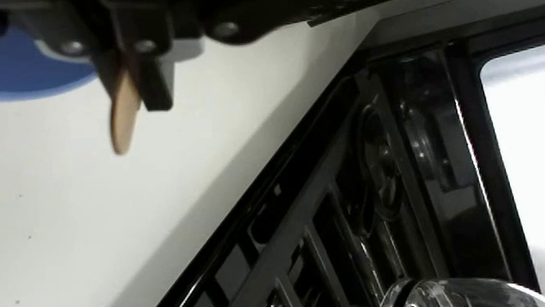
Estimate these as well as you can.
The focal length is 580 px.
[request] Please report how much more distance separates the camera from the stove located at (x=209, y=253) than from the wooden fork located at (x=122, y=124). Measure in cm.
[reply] 20.5 centimeters
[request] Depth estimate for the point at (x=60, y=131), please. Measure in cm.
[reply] 28.5 centimeters
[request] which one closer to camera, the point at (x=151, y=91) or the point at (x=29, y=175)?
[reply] the point at (x=151, y=91)
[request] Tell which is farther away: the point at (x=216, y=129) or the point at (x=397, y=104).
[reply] the point at (x=397, y=104)
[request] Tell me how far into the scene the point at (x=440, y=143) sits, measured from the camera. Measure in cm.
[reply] 60.9 centimeters
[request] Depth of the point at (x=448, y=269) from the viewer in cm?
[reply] 65.6 centimeters
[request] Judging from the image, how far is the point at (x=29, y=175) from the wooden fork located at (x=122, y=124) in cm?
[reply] 12.6 centimeters
